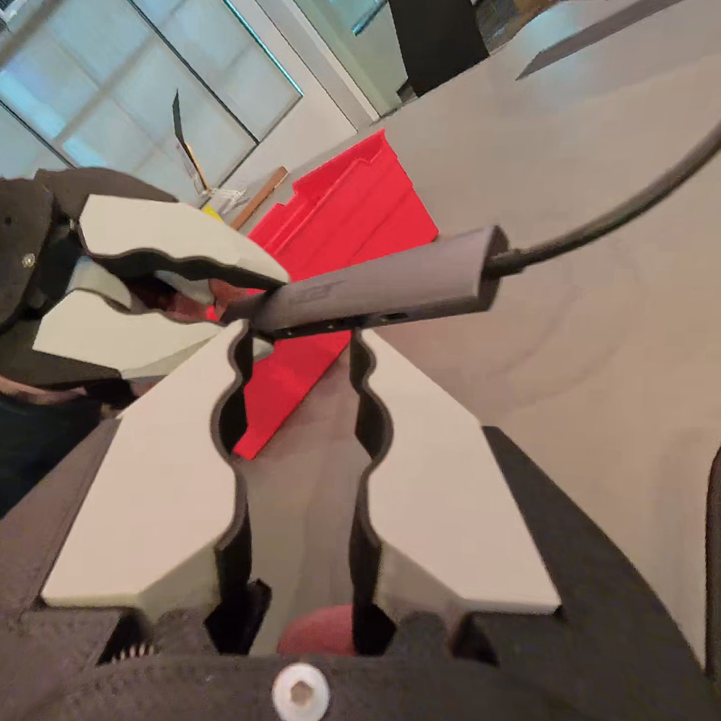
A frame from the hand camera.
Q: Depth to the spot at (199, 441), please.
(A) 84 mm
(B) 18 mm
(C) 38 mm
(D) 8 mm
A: A
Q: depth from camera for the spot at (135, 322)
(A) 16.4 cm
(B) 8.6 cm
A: A
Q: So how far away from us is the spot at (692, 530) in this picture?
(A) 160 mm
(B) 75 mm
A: A
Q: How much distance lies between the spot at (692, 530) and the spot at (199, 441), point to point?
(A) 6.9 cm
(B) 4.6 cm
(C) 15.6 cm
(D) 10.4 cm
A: C
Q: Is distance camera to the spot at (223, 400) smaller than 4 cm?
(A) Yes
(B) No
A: B
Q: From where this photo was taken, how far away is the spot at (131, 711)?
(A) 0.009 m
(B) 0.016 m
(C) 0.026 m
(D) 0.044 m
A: D
